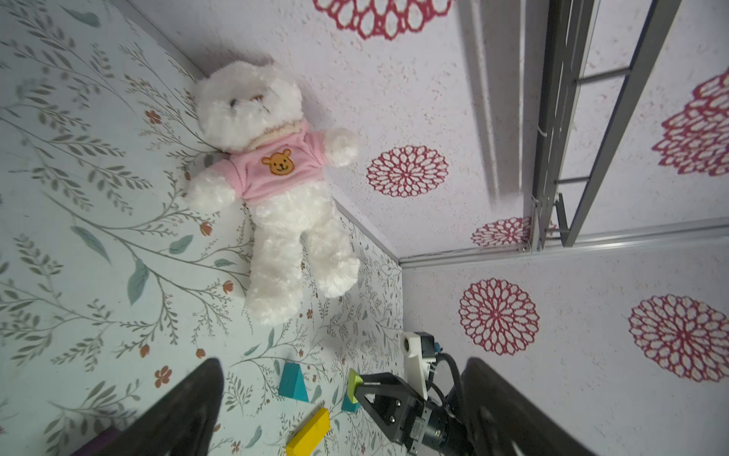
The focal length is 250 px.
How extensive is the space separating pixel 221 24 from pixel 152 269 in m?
0.276

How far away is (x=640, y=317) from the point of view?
62.3 centimetres

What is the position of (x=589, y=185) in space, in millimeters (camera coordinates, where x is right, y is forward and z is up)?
(303, 317, 47)

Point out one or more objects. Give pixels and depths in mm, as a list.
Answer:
- held cylinder [354, 385]: 386 mm

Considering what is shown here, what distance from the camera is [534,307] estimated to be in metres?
0.721

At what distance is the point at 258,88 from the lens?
0.293 meters

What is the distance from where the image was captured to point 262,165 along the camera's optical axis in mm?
313

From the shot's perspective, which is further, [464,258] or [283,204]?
[464,258]

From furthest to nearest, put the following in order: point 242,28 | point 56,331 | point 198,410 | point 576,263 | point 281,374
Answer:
point 576,263 → point 281,374 → point 242,28 → point 56,331 → point 198,410

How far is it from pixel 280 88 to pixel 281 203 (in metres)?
0.131

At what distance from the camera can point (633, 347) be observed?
61.6 cm

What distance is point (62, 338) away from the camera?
0.645 feet

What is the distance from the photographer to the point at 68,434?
0.630 feet

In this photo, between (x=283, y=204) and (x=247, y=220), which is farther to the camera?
(x=247, y=220)

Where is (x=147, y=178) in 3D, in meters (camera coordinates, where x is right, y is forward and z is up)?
(-0.205, 0.263, 0.046)

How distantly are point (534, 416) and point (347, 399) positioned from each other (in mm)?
511

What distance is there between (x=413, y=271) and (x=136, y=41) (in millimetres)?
847

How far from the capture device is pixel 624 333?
0.627 meters
